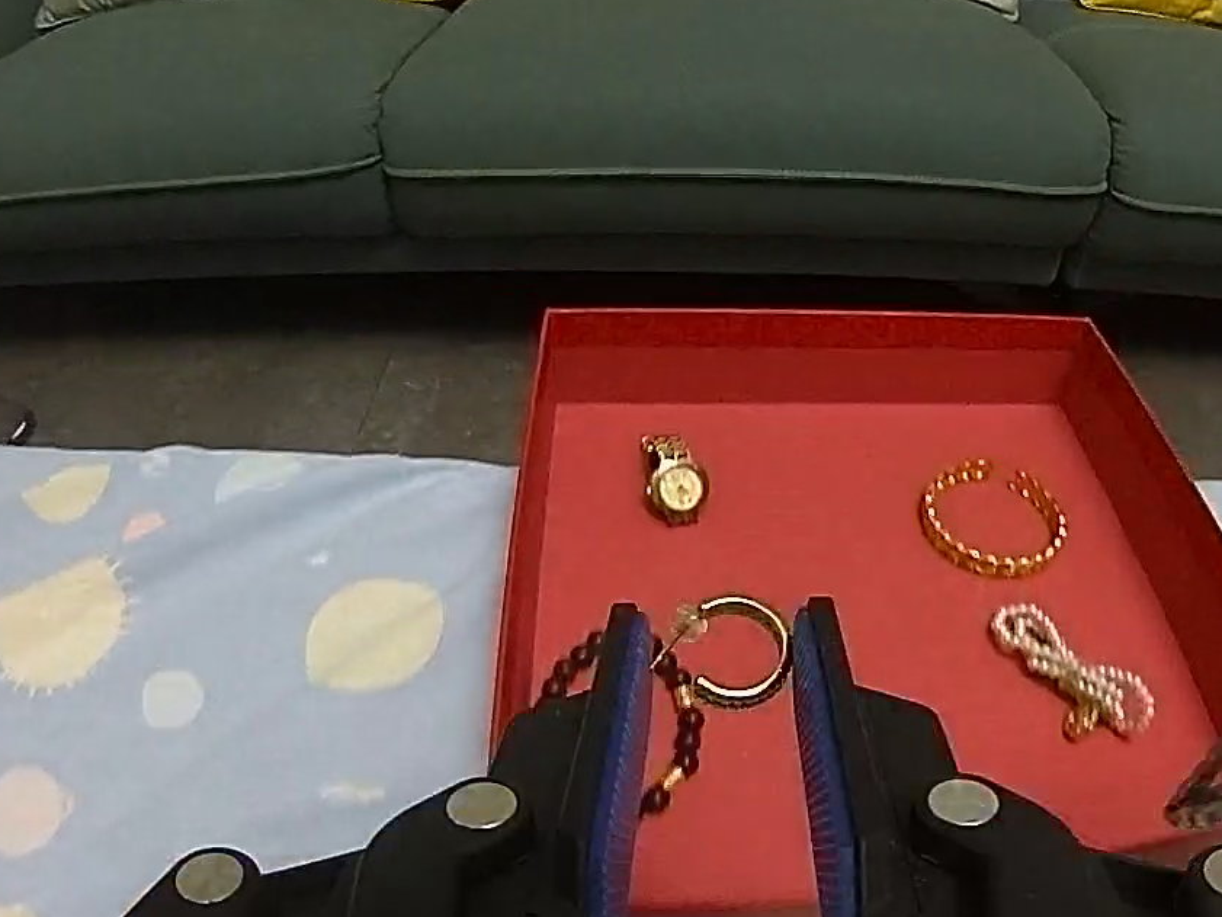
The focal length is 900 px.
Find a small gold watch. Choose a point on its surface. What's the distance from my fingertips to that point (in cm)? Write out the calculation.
Where the fingertips would meet: at (727, 646), depth ≈ 13.1 cm
Small gold watch: at (679, 487), depth ≈ 33.6 cm
Ahead = object depth - fingertip depth = 33.6 - 13.1 = 20.5 cm
Right of the fingertips ≈ -1.9 cm
Down from the fingertips ≈ -0.6 cm
Total distance = √(ahead² + right² + down²) = √(20.5² + (-1.9)² + (-0.6)²) = 20.6 cm
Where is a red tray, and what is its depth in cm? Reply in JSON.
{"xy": [815, 422], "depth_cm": 38.8}
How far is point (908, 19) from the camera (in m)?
0.900
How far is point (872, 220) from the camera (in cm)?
82.9
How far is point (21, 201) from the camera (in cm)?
72.7
